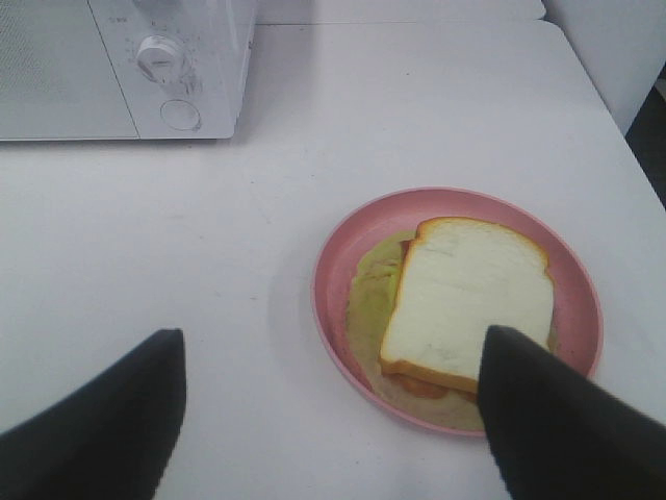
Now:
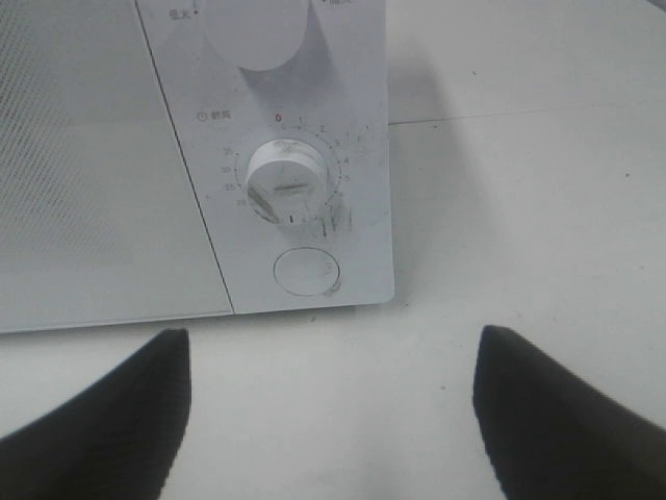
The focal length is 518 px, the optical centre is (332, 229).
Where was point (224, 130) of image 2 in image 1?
[124, 28]
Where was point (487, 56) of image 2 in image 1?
out of view
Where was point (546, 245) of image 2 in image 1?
[338, 113]
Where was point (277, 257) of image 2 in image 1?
[161, 104]
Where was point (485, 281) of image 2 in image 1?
[295, 132]
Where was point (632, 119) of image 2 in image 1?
[433, 34]
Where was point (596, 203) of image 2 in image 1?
[380, 90]
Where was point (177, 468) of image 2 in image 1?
[105, 211]
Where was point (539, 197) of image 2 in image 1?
[348, 84]
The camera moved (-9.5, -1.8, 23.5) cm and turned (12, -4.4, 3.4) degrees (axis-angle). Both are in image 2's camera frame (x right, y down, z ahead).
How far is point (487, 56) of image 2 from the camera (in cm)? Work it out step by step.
Same point in image 1: out of view, so can't triangulate
Depth: about 61.7 cm
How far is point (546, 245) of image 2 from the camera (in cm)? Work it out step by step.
Same point in image 1: (338, 113)
Lens distortion: small
Without the rotation = (338, 113) rotated by (-12, 4.4, -3.4) degrees = (374, 222)
Shift in x = 374 - 546 = -172 px
Pixels from centre = 374 - 332 = 42 px
Depth = (focal length * move right - pixels from centre * move ahead) / shift = (518 * (-9.5) - 42 * 23.5) / (-172) = (-4921 - 987) / (-172) = -5908 / (-172) = 34.3 cm
